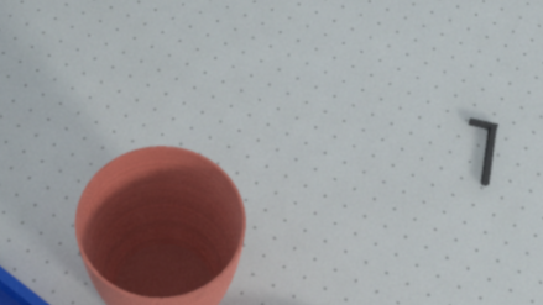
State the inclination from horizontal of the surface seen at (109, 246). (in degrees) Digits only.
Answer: 79
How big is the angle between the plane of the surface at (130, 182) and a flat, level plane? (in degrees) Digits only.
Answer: 86
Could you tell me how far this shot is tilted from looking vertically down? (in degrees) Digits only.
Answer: 29
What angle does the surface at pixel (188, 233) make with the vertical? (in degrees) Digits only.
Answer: 13
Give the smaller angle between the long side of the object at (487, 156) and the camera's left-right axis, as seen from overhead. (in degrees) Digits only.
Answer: 77
